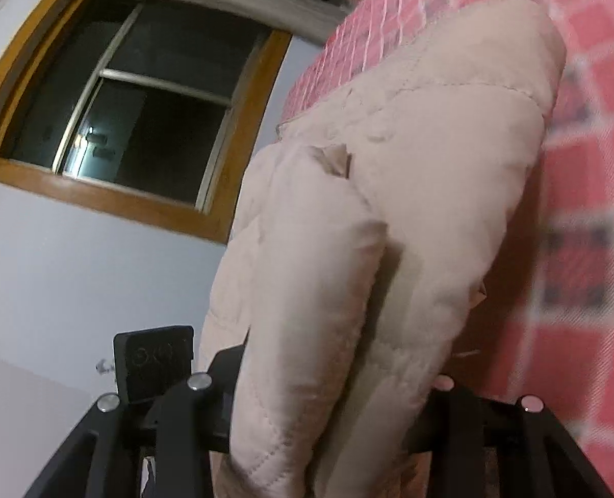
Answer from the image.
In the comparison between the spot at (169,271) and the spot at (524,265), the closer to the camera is the spot at (524,265).
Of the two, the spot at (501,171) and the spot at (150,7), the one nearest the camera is the spot at (501,171).
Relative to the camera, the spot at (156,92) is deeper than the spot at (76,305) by 0.36 m.
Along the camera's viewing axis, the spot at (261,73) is 1.91 m out.
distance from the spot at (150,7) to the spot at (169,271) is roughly 2.01 m
